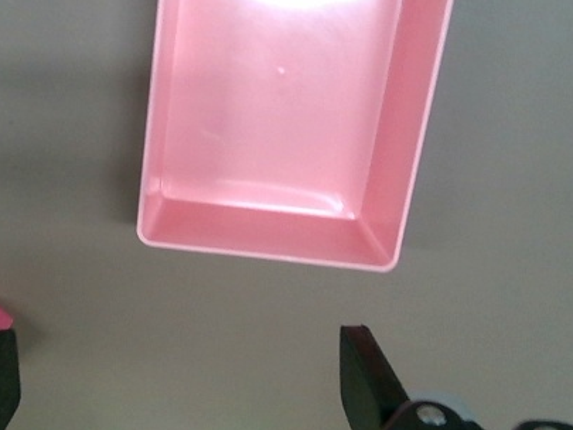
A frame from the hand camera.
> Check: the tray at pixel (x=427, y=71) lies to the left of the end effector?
No
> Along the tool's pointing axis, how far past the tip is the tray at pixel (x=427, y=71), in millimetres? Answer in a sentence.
The remaining forward travel before the fingers are even with the tray at pixel (x=427, y=71) is 319mm.
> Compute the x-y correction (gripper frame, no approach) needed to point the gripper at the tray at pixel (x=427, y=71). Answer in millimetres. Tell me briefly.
Go 198mm to the right and 79mm up.
